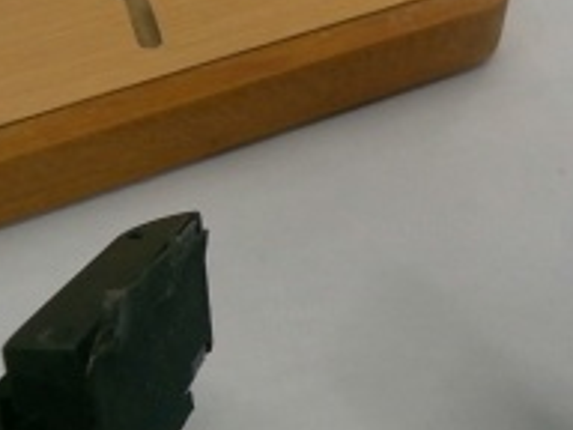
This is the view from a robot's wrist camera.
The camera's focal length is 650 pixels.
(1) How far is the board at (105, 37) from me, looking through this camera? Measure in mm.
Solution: The camera is 159mm from the board at (105, 37).
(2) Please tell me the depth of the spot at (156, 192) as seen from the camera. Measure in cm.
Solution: Close to 16.0cm.
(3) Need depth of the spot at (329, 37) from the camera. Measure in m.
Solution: Its depth is about 0.150m.
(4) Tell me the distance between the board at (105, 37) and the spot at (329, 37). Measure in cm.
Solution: I get 5.2cm.
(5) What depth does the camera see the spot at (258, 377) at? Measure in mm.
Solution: 134mm.
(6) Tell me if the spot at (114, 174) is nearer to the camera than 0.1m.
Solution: No.
